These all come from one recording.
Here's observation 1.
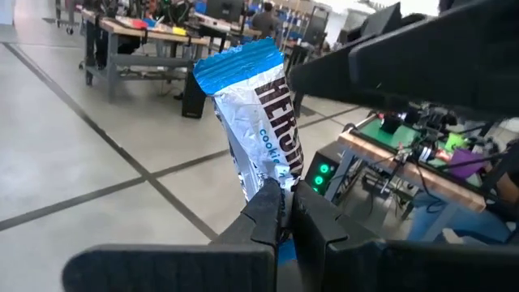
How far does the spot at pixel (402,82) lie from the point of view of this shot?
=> Depth: 7.8 cm.
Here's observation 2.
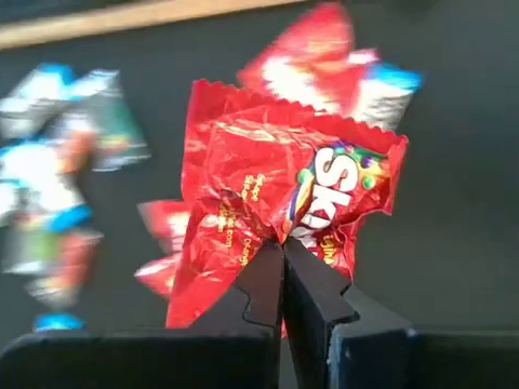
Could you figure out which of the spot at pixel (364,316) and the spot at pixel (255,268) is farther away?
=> The spot at pixel (255,268) is the farther one.
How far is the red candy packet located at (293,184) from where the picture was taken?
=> Maybe 10.1 cm.
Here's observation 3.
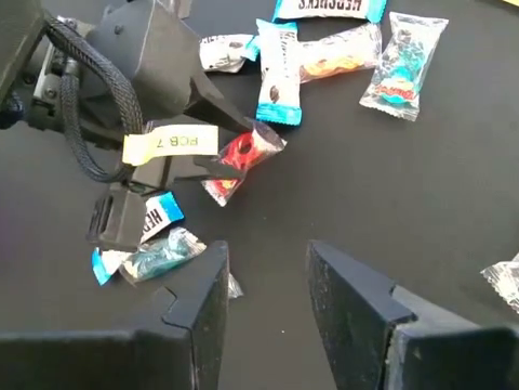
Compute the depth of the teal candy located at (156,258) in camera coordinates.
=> The teal candy located at (156,258) sits about 27.4 cm away.
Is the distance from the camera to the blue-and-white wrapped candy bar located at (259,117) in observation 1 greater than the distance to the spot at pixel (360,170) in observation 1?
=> no
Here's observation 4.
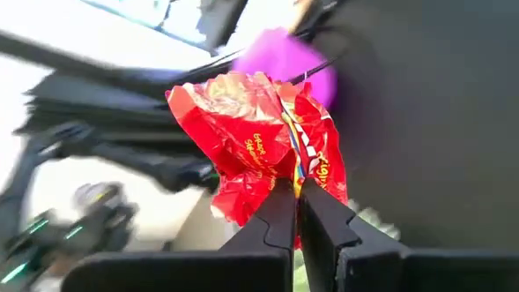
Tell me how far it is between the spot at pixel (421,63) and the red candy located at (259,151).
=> Roughly 32.9 cm.
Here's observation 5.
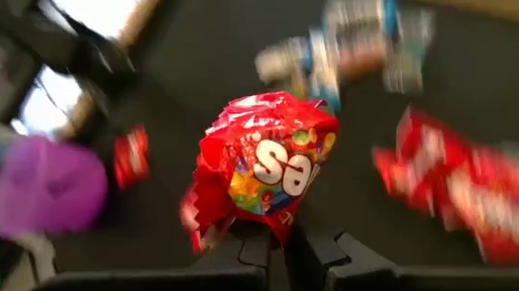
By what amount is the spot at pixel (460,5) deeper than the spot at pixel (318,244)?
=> It's 25.2 cm farther away.
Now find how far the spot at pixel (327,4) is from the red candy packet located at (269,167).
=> About 39.4 cm, straight-line.
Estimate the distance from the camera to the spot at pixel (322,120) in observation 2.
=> Depth: 10.4 cm.
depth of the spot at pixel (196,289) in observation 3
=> Approximately 7.0 cm.
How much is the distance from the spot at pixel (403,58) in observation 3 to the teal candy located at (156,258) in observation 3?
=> My estimate is 23.3 cm.
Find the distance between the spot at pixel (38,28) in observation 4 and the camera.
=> 278.3 cm, roughly.
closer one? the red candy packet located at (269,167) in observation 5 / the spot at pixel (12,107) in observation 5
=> The red candy packet located at (269,167) in observation 5 is the nearer one.
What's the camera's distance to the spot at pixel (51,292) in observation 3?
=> 31.5 cm or so.
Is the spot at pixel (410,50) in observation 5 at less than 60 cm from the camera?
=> yes
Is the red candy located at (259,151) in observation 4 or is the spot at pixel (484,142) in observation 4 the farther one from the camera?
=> The spot at pixel (484,142) in observation 4 is further away.
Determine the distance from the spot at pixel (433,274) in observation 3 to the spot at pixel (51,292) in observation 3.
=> Just about 32.0 cm.
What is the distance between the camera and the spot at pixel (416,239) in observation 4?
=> Close to 30.5 cm.
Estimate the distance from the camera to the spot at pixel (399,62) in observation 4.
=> I'd say 37.4 cm.
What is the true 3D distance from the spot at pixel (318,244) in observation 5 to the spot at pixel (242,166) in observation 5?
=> It comes to 2.8 cm.
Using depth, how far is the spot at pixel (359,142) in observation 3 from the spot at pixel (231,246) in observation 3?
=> roughly 12.1 cm
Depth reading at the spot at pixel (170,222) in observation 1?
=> Maybe 173.8 cm.
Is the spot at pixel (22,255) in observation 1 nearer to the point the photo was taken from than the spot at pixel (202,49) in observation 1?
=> yes
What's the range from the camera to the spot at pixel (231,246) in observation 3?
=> The spot at pixel (231,246) in observation 3 sits about 26.7 cm away.
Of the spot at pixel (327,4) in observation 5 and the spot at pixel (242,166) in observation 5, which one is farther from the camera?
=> The spot at pixel (327,4) in observation 5 sits farther back.
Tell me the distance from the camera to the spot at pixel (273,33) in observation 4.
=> Close to 43.4 cm.
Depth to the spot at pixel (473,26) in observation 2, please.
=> 18.3 cm from the camera.
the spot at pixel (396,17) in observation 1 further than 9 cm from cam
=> yes
